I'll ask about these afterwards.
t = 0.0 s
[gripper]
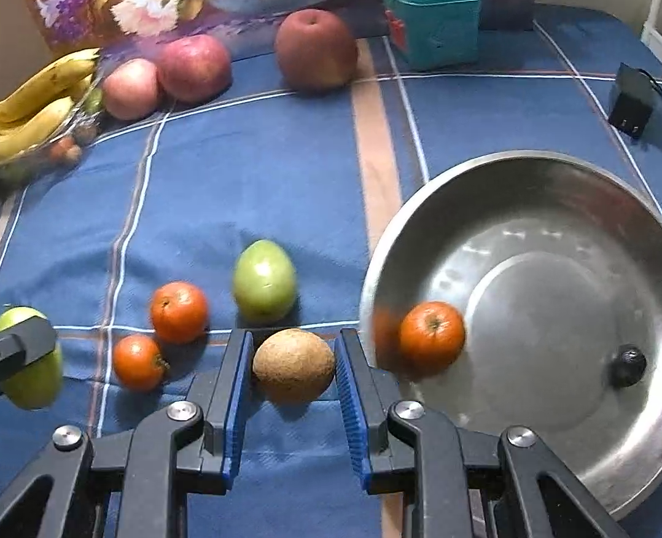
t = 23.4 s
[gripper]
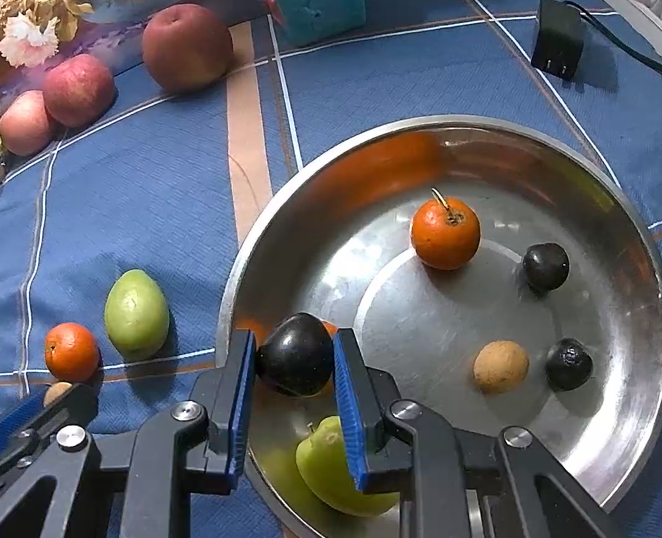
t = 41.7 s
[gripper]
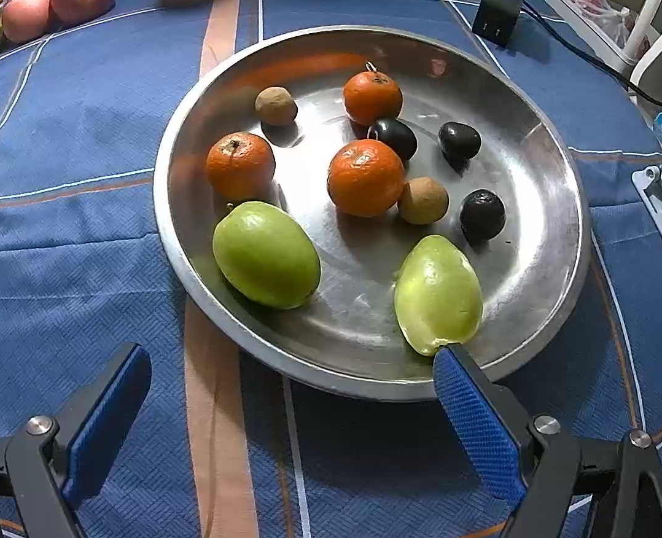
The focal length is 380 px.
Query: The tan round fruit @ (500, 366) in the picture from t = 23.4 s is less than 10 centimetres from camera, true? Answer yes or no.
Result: no
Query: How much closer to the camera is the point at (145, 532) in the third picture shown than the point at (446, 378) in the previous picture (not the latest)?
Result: 5.4 centimetres
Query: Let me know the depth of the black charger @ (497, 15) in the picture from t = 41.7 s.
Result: ~25.9 centimetres
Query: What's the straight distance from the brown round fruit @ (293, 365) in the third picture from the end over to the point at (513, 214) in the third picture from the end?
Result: ~19.7 centimetres
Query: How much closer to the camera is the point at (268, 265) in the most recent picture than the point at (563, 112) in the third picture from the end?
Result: 12.4 centimetres
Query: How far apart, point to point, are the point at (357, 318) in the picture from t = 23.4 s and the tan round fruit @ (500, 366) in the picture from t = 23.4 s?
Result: ~7.8 centimetres
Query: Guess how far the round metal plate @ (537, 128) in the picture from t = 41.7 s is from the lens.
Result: ~20.0 centimetres
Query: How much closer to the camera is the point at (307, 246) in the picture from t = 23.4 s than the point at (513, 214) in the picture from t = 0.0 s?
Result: 3.3 centimetres
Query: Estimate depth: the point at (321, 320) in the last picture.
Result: ~17.2 centimetres
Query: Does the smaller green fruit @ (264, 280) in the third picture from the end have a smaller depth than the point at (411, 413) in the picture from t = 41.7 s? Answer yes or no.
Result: no
